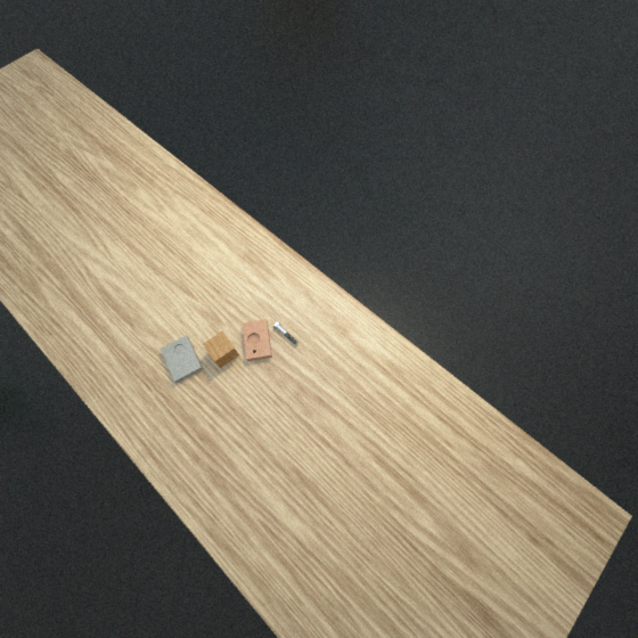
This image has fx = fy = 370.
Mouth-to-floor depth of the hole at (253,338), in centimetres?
0.8 cm
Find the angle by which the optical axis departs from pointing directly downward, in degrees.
23°
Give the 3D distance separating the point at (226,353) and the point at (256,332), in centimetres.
8.0 cm
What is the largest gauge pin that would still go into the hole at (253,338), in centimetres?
2.5 cm
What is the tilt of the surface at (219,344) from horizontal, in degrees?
0°
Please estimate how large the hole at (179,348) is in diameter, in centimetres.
2.1 cm
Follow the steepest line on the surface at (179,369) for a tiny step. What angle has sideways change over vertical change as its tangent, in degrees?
89°
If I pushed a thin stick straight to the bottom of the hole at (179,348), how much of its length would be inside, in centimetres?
0.4 cm
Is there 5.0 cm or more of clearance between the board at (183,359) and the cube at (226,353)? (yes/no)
no
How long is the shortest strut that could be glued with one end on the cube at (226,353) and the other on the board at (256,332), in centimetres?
1.5 cm
